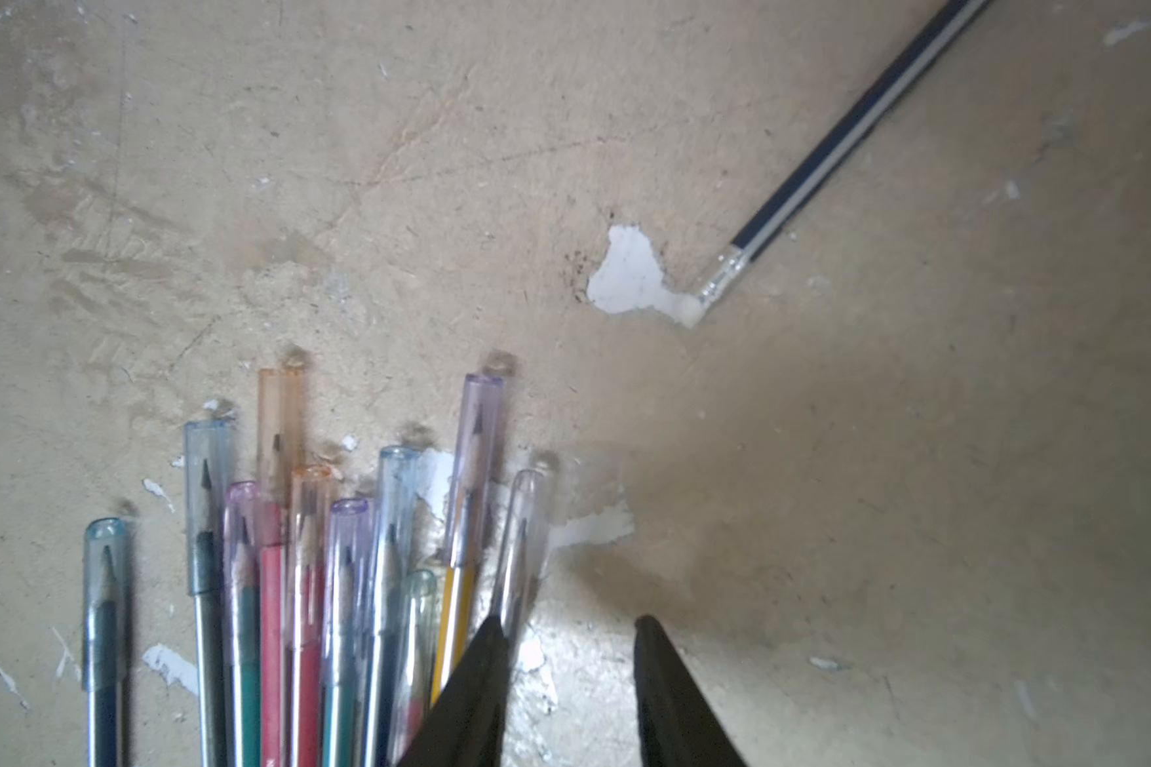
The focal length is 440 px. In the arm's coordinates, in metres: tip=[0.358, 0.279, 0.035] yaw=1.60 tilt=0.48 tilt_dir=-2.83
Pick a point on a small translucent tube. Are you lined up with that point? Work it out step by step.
Small translucent tube: pixel (414, 665)
Spot straight below the gripper: (582, 595)
Gap right in the picture ≈ -0.045 m
Gap up in the picture ≈ -0.019 m
Picture right, in the arm's axes = (cos(yaw), sin(yaw)) = (cos(1.60), sin(1.60)) = (-0.029, 1.000)
Picture up, in the arm's axes = (-sin(yaw), cos(yaw)) = (-1.000, -0.029)
Move = gap right × picture right + gap up × picture up = -0.045 × (-0.029, 1.000) + (-0.019) × (-1.000, -0.029) = (0.020, -0.044) m
Target = tip + move = (0.358, 0.279) + (0.020, -0.044) = (0.378, 0.235) m
Length of the move = √(0.020² + (-0.044)²) = 0.048 m
Lined up (within 0.02 m)? 0.048 ≥ 0.02, so no
